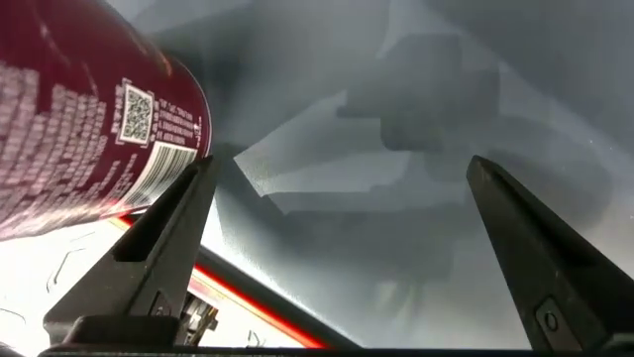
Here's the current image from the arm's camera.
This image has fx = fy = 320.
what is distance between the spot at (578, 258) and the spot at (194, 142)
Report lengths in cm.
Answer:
Straight line: 12.2 cm.
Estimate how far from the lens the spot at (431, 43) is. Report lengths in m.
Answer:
That's 0.147 m.
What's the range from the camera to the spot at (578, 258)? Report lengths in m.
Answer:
0.079 m.
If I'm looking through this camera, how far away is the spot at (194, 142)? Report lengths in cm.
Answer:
12.3 cm from the camera.
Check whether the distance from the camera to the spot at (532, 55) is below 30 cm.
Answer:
yes
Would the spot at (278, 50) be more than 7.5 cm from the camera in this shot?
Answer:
yes
